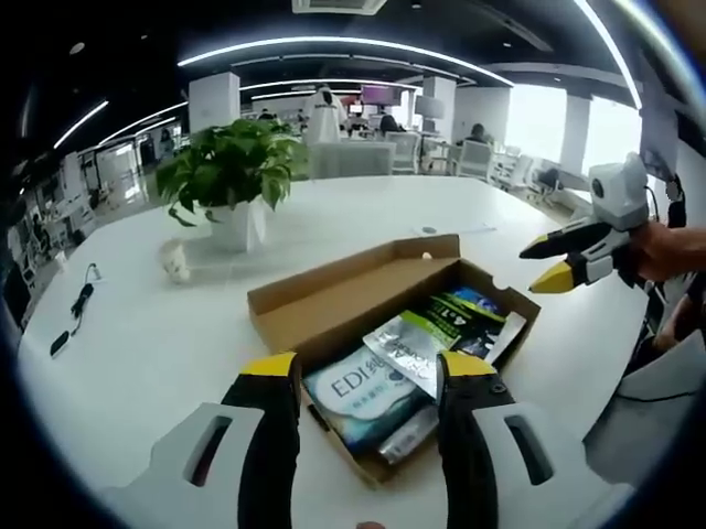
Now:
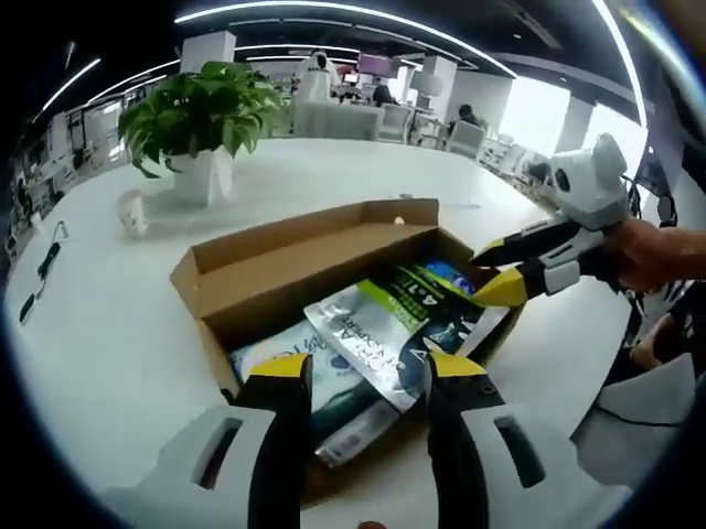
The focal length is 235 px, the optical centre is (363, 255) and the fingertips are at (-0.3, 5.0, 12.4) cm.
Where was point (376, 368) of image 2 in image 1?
[425, 377]
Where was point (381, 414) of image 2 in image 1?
[429, 415]
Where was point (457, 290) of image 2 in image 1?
[481, 310]
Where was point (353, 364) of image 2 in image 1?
[407, 375]
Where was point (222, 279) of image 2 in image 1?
[283, 319]
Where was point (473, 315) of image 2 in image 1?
[496, 329]
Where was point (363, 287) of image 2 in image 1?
[405, 316]
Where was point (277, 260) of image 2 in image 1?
[328, 300]
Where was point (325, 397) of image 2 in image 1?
[387, 403]
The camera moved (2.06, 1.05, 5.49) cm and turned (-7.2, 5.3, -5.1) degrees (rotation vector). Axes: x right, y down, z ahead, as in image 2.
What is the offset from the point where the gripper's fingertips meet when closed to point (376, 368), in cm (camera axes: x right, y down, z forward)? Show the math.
In image 1: (425, 377)
Lens distortion: too large to triangulate
Estimated depth ≈ 15.9 cm
Right of the camera ≈ 1.0 cm
Down from the camera ≈ 8.4 cm
Offset = (right, down, depth) - fingertips = (1.0, 8.4, 15.9) - (-0.3, 5.0, 12.4) = (1.3, 3.4, 3.5) cm
Would closing now pinch that exact spot? no
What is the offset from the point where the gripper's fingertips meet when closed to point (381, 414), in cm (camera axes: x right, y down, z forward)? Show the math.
In image 1: (429, 415)
Lens distortion: too large to triangulate
Estimated depth ≈ 16.3 cm
Right of the camera ≈ 1.5 cm
Down from the camera ≈ 13.4 cm
Offset = (right, down, depth) - fingertips = (1.5, 13.4, 16.3) - (-0.3, 5.0, 12.4) = (1.8, 8.4, 3.9) cm
Would closing now pinch that exact spot? no
